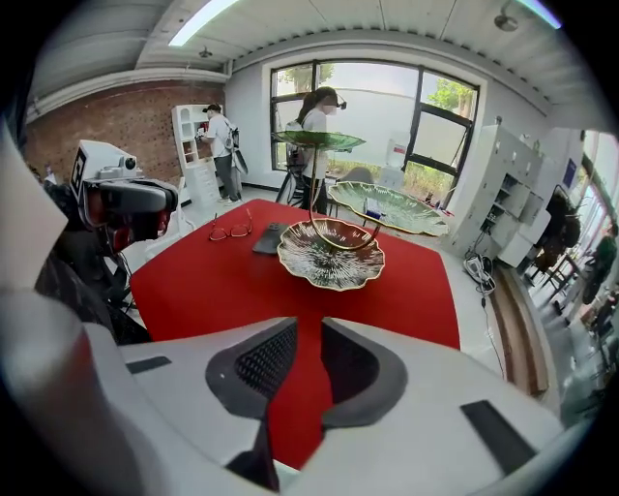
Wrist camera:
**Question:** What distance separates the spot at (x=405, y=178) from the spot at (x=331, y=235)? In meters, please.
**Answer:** Around 2.64 metres, point to point.

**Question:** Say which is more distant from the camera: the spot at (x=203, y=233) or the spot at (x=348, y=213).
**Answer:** the spot at (x=348, y=213)

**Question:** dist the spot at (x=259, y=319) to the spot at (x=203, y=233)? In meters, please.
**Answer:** Somewhere around 0.37 metres.

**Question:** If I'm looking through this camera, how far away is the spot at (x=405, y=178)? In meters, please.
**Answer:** Looks like 2.14 metres.

